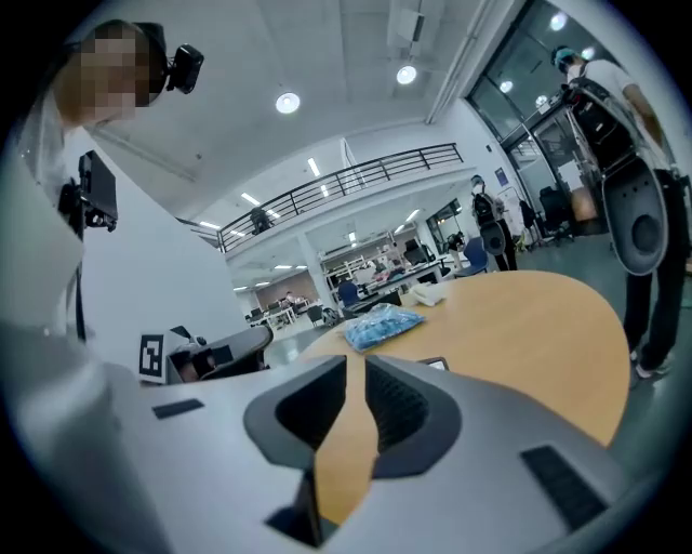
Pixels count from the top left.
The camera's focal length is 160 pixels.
Question: What's the z-distance of the point at (x=373, y=195) from the camera? Roughly is fine. Tell me briefly.
Answer: The depth of the point at (x=373, y=195) is 3.7 m.

Question: Say the depth of the point at (x=319, y=165). Roughly is fine. Use a full sentence.
Answer: Looking through the camera, the point at (x=319, y=165) is about 4.4 m away.

Question: Estimate how far from the lens the point at (x=337, y=319) is. Roughly is fine. Use a full sentence.
Answer: Seen from the camera, the point at (x=337, y=319) lies at a depth of 3.7 m.

Question: Which of the point at (x=356, y=394) and the point at (x=367, y=139) is at the front, depth-wise? Use a full sentence.
Answer: For the point at (x=356, y=394) versus the point at (x=367, y=139), closer to the camera is the point at (x=356, y=394).

